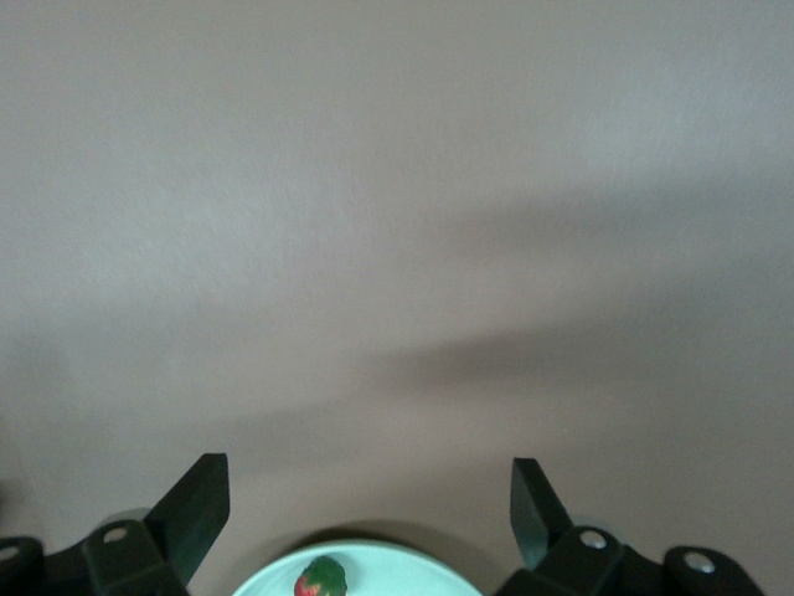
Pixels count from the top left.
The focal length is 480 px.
[request] Question for the scene: gripper goes 30cm ahead in its facing direction — is the pale mint-green plate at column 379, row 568 still beyond it? Format: JSON
[reply] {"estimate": false}
[request] Distance from the jaw tips to the strawberry along the approach axis in centimetres? Format: JSON
[reply] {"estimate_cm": 11.5}
[request] To line the hand up with the strawberry, how far left or right, and how far up or down in centimetres? Format: JSON Positive means right and down.
[reply] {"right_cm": -3.9, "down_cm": 11.5}
